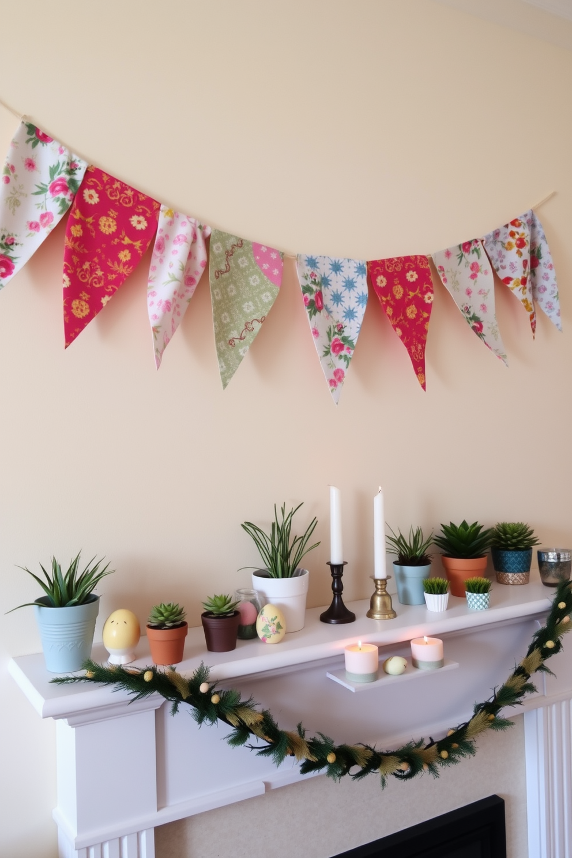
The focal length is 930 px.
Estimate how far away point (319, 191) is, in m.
1.789
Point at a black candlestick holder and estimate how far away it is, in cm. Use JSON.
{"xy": [337, 601], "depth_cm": 164.0}
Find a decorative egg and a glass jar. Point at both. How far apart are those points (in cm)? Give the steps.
Decorative egg: at (121, 636), depth ≈ 141.3 cm
Glass jar: at (247, 613), depth ≈ 154.5 cm
Gap across the image ≈ 18.6 cm
Depth gap = 154.5 - 141.3 = 13.2 cm
Straight-line distance = √(gap across the image² + depth gap²) = √(18.6² + 13.2²) = 22.8 cm
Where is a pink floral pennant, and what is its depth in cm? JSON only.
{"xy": [174, 274], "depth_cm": 157.0}
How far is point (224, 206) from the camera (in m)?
1.686
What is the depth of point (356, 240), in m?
1.825
